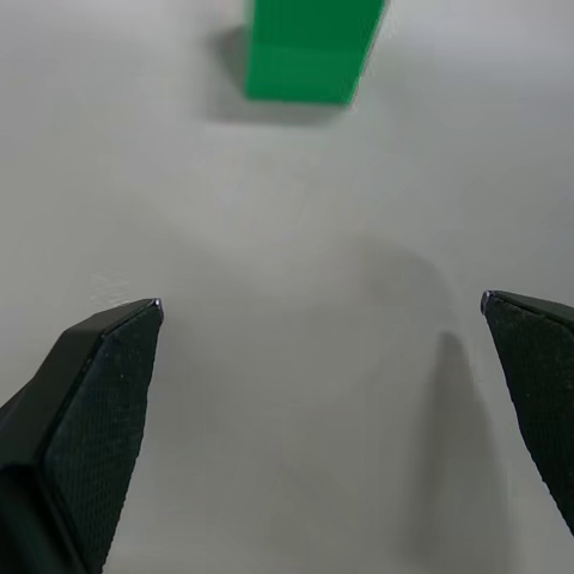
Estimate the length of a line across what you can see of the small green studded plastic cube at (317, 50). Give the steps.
Real size ≈ 3.0 cm
Edge pixels: (249, 49), (369, 52)
Size in pixels = √((369 - 249)² + (52 - 49)²) = 120 px
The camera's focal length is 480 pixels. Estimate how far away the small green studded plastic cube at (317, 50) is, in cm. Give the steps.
Depth = focal length × real size / size in pixels = 480 × 3.0 / 120 = 12.0 cm
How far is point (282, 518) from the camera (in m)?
0.088
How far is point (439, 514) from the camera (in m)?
0.093
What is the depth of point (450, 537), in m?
0.092
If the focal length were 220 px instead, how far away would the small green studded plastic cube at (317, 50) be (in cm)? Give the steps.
Depth = focal length × real size / size in pixels = 220 × 3.0 / 120 = 5.5 cm
